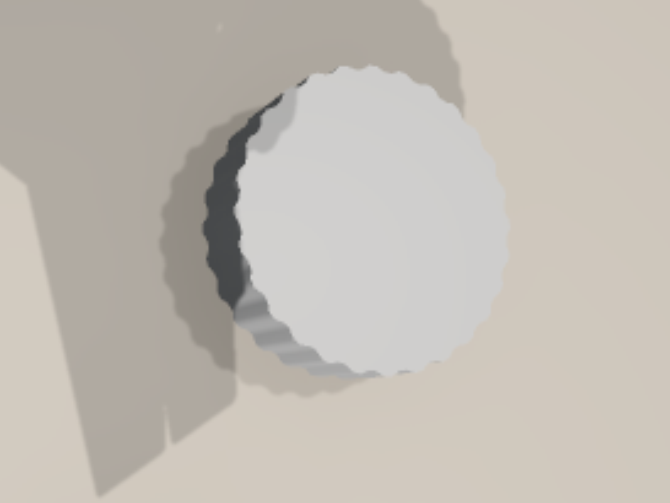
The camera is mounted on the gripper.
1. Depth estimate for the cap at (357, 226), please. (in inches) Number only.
4.8
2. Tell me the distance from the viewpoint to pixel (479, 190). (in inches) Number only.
5.2
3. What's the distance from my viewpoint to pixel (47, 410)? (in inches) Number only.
4.3
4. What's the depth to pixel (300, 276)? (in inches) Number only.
4.6
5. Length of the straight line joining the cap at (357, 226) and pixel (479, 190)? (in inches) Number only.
0.8
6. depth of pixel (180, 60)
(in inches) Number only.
5.0
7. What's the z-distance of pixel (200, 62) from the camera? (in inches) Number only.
5.0
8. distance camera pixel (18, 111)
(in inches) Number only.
4.4
